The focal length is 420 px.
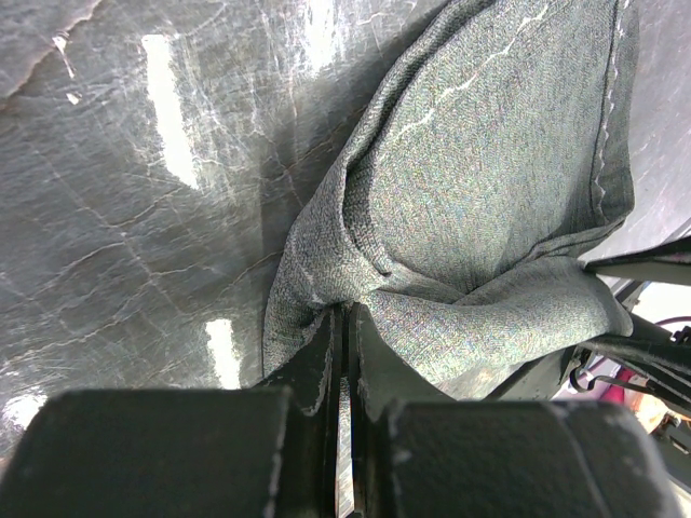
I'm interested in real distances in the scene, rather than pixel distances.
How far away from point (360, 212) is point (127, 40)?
0.075 metres

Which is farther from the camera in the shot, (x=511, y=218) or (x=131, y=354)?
(x=511, y=218)

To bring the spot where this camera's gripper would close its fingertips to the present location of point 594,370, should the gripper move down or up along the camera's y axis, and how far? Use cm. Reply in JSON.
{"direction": "down", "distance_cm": 12.2}

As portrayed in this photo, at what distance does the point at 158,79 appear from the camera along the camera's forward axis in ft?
0.296

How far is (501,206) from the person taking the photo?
0.211 metres

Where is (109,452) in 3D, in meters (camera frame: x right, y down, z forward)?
(-0.018, 0.014, 0.032)

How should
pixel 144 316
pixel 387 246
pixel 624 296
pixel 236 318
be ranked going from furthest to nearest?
pixel 624 296
pixel 387 246
pixel 236 318
pixel 144 316

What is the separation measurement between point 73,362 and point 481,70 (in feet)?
0.525

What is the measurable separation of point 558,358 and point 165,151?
0.465m

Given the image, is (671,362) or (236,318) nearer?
(236,318)

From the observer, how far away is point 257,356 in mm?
149

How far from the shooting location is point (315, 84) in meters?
0.116

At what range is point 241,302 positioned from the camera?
0.133 m

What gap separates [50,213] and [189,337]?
0.052 meters

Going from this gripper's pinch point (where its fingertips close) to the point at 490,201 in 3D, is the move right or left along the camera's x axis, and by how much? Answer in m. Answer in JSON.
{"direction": "right", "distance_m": 0.068}

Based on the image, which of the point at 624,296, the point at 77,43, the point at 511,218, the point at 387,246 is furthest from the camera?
the point at 624,296

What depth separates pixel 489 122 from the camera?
0.573 feet

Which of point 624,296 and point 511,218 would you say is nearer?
point 511,218

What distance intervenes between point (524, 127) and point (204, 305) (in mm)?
160

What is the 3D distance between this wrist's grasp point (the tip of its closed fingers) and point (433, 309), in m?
0.050

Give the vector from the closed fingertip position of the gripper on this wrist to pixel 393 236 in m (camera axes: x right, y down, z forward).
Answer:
(0.018, -0.028, 0.015)

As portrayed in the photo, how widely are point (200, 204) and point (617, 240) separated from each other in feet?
1.361

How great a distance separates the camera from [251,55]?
10.1 cm

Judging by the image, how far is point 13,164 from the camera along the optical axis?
8.1 centimetres

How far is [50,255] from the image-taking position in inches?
3.61

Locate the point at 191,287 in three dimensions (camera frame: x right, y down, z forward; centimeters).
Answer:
(-4.5, 0.8, 11.9)

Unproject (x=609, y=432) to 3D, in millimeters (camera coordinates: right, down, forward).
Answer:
(20, 13, 32)
